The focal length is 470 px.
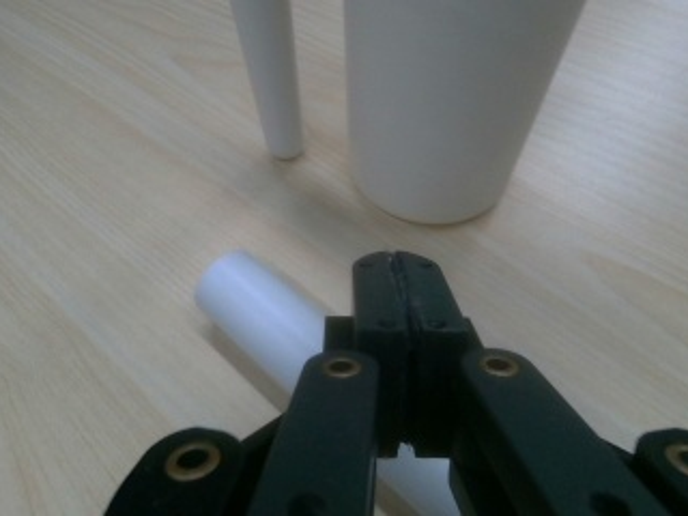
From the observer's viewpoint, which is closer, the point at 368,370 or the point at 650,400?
the point at 368,370

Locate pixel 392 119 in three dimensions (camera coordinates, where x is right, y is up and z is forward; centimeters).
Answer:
(1.6, 4.6, 15.3)

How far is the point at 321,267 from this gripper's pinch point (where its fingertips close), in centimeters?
7.3

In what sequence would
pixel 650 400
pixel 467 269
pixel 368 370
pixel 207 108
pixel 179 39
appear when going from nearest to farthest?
pixel 368 370
pixel 650 400
pixel 467 269
pixel 207 108
pixel 179 39

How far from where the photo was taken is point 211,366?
0.160 metres

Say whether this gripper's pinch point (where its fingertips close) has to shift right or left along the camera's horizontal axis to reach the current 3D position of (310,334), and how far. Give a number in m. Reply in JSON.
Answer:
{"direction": "left", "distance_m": 0.020}

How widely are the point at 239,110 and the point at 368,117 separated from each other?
105mm

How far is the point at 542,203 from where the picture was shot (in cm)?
20.1

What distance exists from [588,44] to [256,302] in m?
0.254

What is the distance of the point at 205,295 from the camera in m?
0.154

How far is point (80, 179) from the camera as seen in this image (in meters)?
0.213

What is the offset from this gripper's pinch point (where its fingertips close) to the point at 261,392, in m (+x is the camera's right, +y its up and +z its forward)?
(-0.037, -0.038, 0.042)

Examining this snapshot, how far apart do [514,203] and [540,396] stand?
152 millimetres

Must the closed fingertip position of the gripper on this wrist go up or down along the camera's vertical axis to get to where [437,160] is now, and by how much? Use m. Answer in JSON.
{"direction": "up", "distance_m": 0.040}

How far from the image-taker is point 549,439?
55 millimetres

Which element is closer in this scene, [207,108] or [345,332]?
[345,332]

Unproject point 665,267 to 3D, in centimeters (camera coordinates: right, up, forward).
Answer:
(12.6, -0.4, 18.1)

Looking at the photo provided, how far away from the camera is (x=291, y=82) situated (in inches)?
7.28

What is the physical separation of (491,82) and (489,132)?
0.067ft

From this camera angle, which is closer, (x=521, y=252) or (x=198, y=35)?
(x=521, y=252)

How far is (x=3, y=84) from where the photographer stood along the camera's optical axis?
0.841ft

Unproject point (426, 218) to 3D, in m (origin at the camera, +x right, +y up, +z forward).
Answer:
(0.033, 0.016, 0.186)

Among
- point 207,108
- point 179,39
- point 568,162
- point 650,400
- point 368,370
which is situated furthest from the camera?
point 179,39

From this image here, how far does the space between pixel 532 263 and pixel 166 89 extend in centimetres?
20.5

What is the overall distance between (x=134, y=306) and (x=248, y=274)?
0.053 m

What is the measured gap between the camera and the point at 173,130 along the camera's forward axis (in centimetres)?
23.2

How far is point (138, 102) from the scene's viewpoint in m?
0.246
